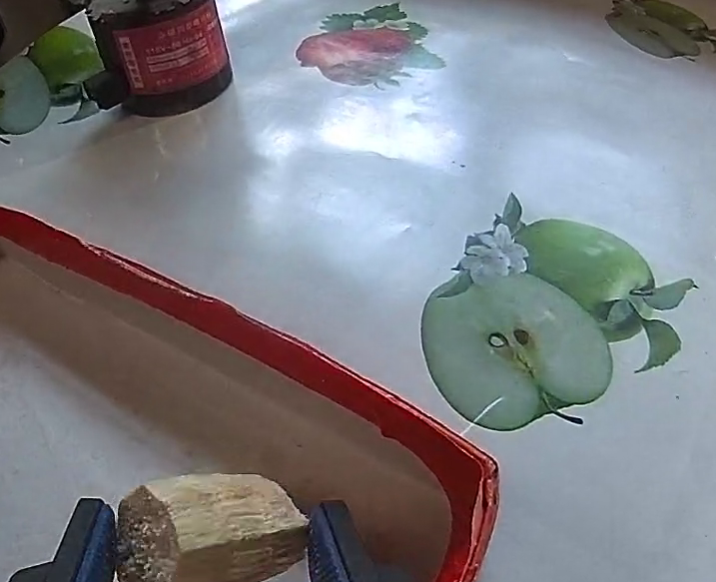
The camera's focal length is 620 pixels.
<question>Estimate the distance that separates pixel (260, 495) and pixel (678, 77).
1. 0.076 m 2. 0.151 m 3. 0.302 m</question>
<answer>3. 0.302 m</answer>
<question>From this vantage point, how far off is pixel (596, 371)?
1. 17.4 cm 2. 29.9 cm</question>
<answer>1. 17.4 cm</answer>
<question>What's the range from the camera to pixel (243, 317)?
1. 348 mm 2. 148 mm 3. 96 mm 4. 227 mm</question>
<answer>2. 148 mm</answer>
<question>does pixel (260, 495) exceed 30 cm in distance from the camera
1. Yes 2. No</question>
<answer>2. No</answer>
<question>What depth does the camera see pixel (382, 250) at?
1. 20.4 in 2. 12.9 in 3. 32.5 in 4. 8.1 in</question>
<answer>4. 8.1 in</answer>
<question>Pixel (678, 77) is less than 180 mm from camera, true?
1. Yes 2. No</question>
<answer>2. No</answer>
